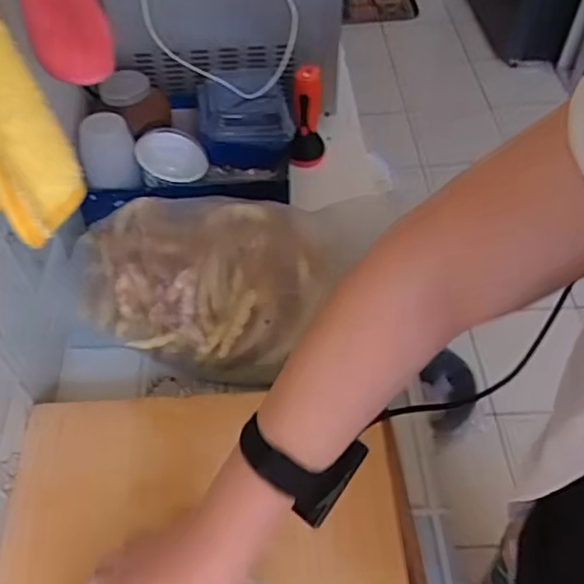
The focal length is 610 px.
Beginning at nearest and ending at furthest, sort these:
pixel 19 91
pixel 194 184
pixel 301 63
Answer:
pixel 19 91, pixel 194 184, pixel 301 63

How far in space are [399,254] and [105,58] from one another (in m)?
0.342

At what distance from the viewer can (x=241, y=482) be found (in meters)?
0.401

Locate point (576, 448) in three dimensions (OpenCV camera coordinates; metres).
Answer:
(0.127, 0.070, 0.284)

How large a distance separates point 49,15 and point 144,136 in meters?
0.343

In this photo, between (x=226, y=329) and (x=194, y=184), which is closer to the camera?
(x=226, y=329)

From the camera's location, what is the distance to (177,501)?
1.833ft

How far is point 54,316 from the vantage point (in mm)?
718

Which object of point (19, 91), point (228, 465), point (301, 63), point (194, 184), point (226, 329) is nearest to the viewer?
point (19, 91)

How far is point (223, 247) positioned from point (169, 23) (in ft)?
1.249

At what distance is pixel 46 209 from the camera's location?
1.261 ft

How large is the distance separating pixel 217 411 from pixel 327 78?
0.568m

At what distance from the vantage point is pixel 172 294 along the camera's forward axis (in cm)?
63.9

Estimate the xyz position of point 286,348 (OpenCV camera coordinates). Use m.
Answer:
(-0.007, 0.060, 0.652)

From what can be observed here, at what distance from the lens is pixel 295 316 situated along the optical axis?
0.640 m

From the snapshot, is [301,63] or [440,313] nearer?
[440,313]

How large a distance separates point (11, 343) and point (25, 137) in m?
0.392

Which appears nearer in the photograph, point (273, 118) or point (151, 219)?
point (151, 219)

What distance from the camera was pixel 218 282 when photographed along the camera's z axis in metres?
0.648

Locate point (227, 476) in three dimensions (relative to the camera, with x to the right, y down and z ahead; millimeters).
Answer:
(-44, 123, 408)

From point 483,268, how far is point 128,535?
1.312 ft

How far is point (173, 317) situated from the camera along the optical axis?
0.639 m

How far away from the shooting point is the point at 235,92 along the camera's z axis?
0.802 m
